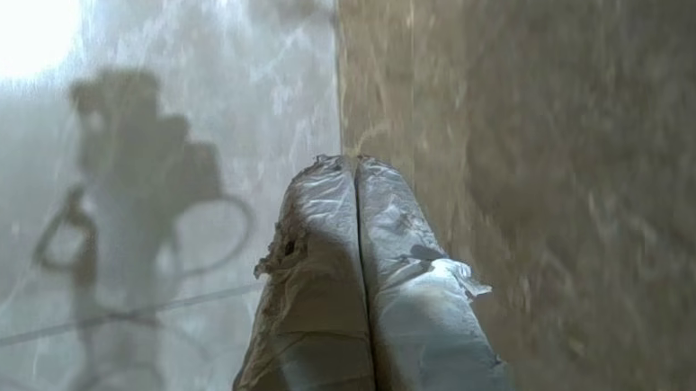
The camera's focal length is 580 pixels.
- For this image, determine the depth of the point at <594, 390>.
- around 37.7 cm
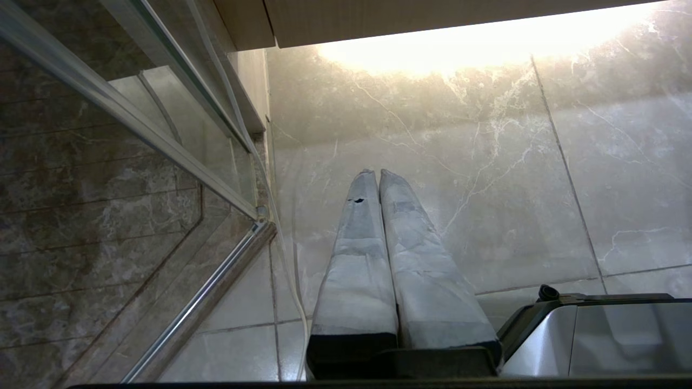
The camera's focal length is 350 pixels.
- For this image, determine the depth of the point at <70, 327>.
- around 54.2 cm
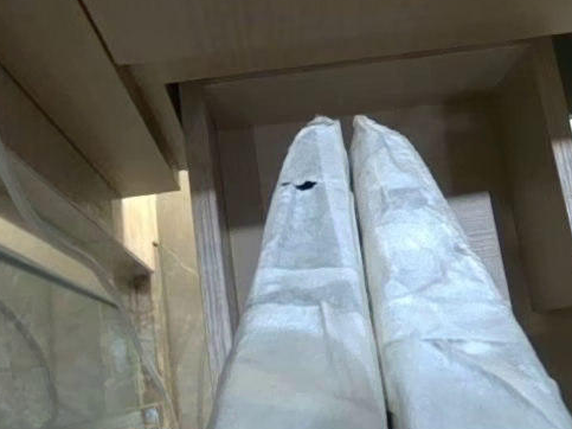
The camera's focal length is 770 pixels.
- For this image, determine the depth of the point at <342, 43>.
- around 46.1 cm
